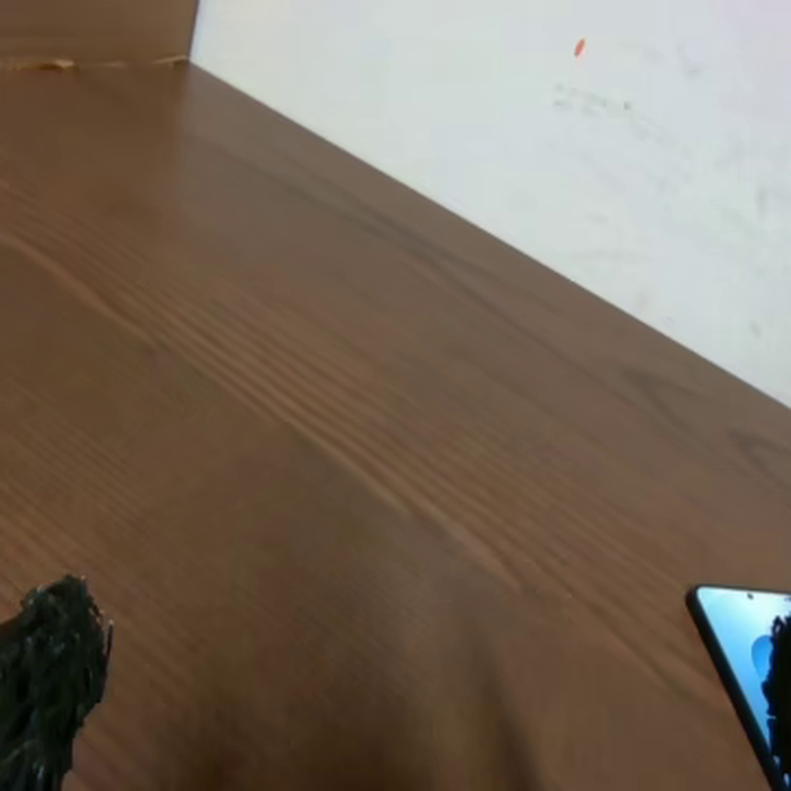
Do we move right or left to line up with the phone?
A. left B. right

B

The phone — depth?
A. 35.1 centimeters B. 65.9 centimeters C. 18.8 centimeters D. 123.4 centimeters

A

